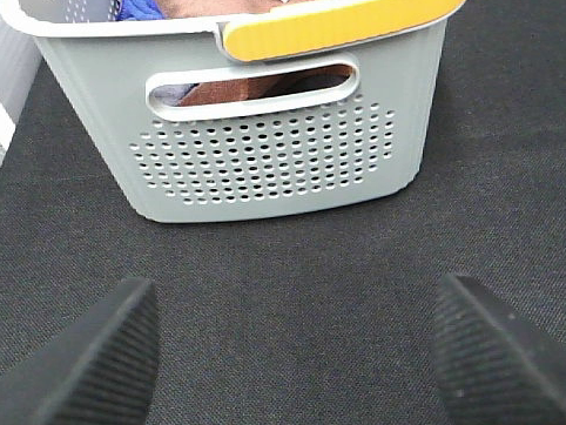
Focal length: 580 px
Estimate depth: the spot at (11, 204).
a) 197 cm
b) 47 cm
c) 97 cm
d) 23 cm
b
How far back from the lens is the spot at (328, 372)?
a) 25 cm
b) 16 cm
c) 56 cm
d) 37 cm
d
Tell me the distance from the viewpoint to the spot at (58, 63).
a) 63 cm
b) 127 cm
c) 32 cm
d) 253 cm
c
